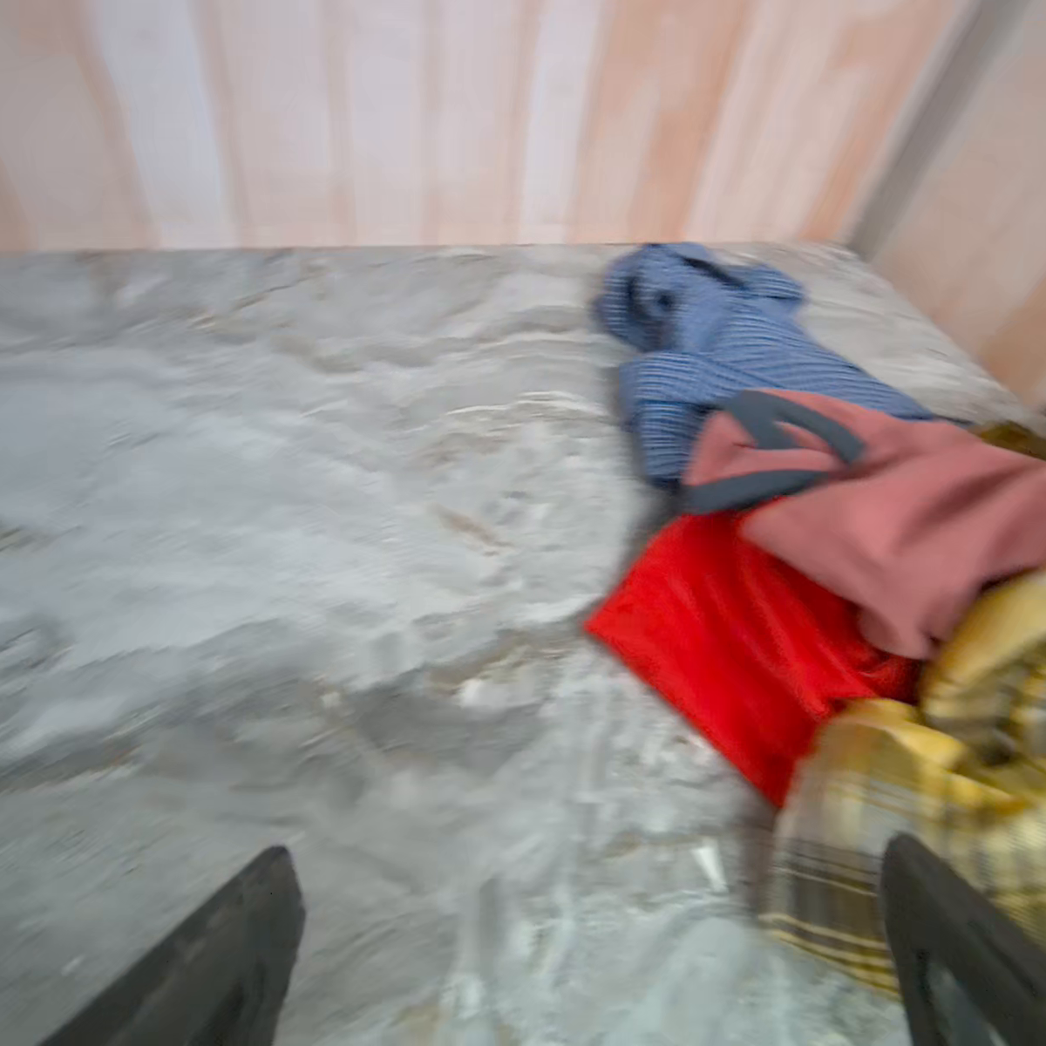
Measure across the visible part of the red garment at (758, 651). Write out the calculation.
Physical span ≈ 12.3 cm
Endpoints: (647, 548), (828, 717)
Span in pixels = √((828 − 647)² + (717 − 548)²) = 248 px
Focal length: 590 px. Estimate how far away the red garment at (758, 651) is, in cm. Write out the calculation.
Depth = focal length × physical span ÷ span in pixels = 590 × 12.3 ÷ 248 = 29.3 cm
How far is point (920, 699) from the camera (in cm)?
27.4
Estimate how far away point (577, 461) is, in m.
0.390
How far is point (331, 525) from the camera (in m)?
0.317
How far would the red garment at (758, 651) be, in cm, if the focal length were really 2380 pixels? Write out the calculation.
Depth = focal length × physical span ÷ span in pixels = 2380 × 12.3 ÷ 248 = 118.0 cm
